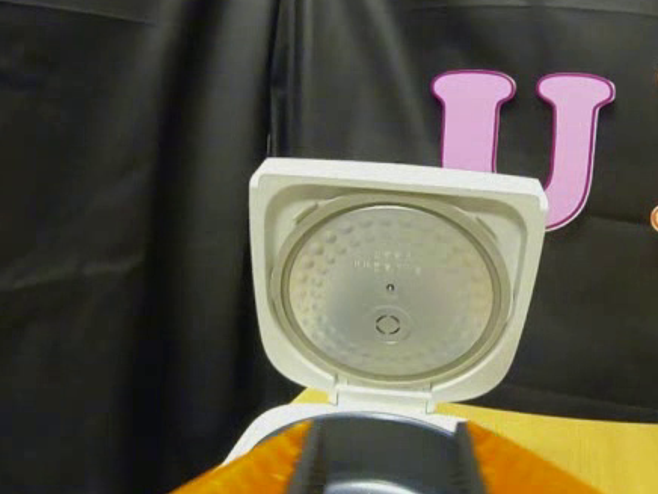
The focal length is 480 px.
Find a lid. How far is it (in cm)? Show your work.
Pixel: (394, 247)
Opposite edges: (253, 277), (530, 297)
Span in the image = √((530 − 253)² + (297 − 277)²) = 278 px
Physical span ≈ 23.1 cm
Depth = focal length × physical span ÷ span in the image = 480 × 23.1 ÷ 278 = 39.9 cm
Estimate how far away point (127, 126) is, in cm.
56.8
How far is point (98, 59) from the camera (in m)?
0.508
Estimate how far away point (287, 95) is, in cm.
84.4
